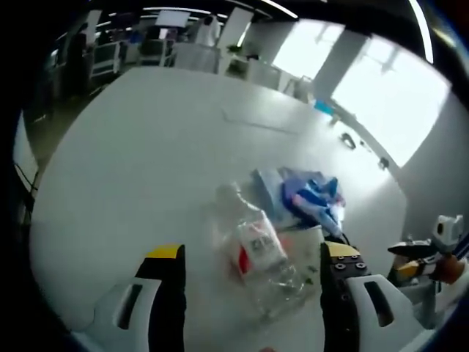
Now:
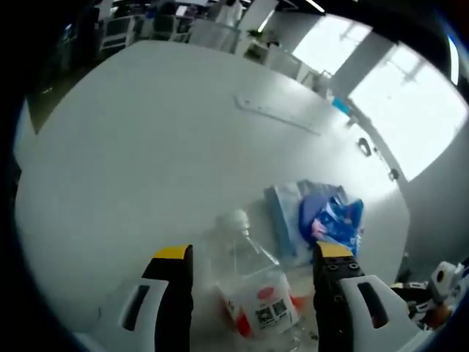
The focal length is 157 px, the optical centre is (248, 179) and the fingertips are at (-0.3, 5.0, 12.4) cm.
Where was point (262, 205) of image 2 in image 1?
[251, 186]
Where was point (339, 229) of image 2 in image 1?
[318, 200]
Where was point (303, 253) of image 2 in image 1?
[287, 219]
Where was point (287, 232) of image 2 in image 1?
[272, 204]
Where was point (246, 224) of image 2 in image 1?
[238, 189]
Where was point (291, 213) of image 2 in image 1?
[274, 190]
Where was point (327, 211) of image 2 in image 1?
[306, 189]
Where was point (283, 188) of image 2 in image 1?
[266, 173]
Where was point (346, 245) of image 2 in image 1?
[326, 211]
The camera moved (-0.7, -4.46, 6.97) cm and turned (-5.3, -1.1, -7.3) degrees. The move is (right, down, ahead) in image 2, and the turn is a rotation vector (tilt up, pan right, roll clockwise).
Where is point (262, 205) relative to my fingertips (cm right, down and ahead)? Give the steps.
Same point in image 1: (251, 186)
Lens distortion: small
With the camera's turn undone = (251, 186) rotated by (5.3, 1.1, 7.3) degrees = (254, 172)
Disparity in y = 172 − 205 = -33 px
Pixels from centre = 172 − 179 = -7 px
Depth = (focal length × move down − pixels from centre × move ahead) ÷ disparity = (157 × (-4.46) − (-7) × 6.97) ÷ (-33) = (-700.22 − (-48.79)) ÷ (-33) = -651.43 ÷ (-33) = 19.7 cm
Right of the camera = (x − centre x) × depth ÷ focal length = (262 − 248) × 19.7 ÷ 157 = 1.8 cm
Down from the camera = (y − centre y) × depth ÷ focal length = (205 − 179) × 19.7 ÷ 157 = 3.3 cm
Offset = (right, down, depth) − fingertips = (1.8, 3.3, 19.7) − (-0.3, 5.0, 12.4) = (2.1, -1.7, 7.3) cm
Between the fingers? no
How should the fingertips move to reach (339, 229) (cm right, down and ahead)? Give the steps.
Same point in image 1: (318, 200)
Lens distortion: too large to triangulate
Depth by eye ≈ 19.4 cm
Right of the camera ≈ 13.5 cm
Down from the camera ≈ 7.3 cm
Offset = (right, down, depth) − fingertips = (13.5, 7.3, 19.4) − (-0.3, 5.0, 12.4) = (13.8, 2.3, 7.0) cm
Between the fingers? no
